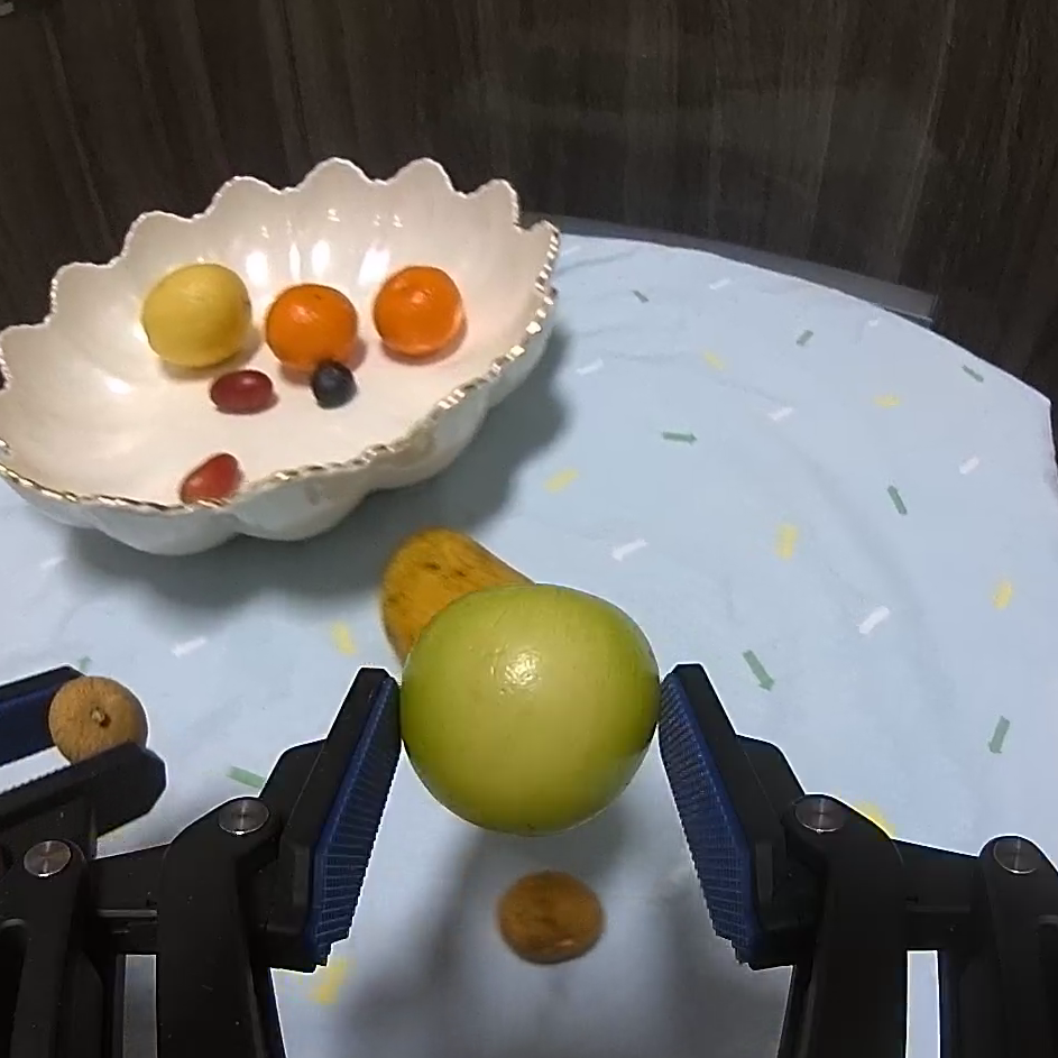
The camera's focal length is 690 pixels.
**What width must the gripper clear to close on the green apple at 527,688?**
4.3 cm

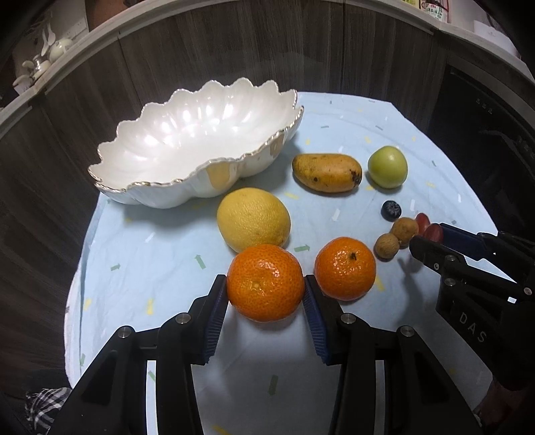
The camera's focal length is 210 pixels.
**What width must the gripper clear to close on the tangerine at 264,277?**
4.1 cm

